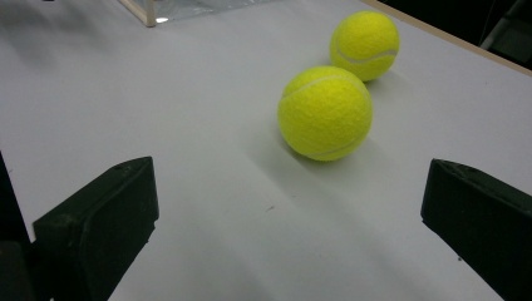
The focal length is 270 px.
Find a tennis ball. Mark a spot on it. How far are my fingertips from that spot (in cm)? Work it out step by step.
Where the fingertips would meet: at (287, 166), depth ≈ 11.2 cm
Tennis ball: at (324, 109), depth ≈ 16.6 cm
Forward = object depth − fingertip depth = 16.6 − 11.2 = 5.4 cm
Right of the fingertips ≈ 2.7 cm
Down from the fingertips ≈ -3.1 cm
Straight-line distance = √(forward² + right² + down²) = √(5.4² + 2.7² + (-3.1)²) = 6.8 cm
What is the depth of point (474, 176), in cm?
7.7
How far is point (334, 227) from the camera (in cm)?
17.5
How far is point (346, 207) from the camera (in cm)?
18.6
